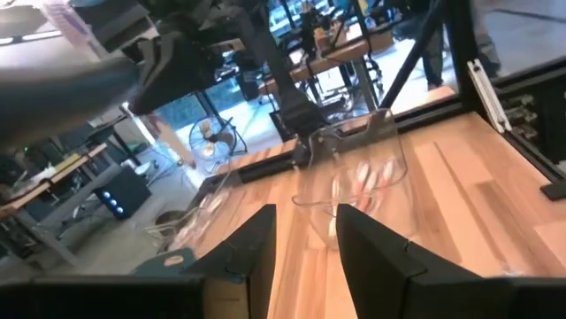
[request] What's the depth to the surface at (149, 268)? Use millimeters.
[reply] The camera is 538 mm from the surface at (149, 268).
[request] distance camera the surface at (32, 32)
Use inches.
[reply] The surface at (32, 32) sits about 145.3 in away.
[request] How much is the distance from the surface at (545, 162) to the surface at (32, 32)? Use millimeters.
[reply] ~5196 mm
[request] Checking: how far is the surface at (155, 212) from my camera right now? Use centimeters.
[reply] It's 322.6 cm away.
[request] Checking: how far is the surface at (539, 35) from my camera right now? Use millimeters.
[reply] The camera is 2586 mm from the surface at (539, 35).
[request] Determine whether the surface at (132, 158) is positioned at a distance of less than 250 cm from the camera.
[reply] No.
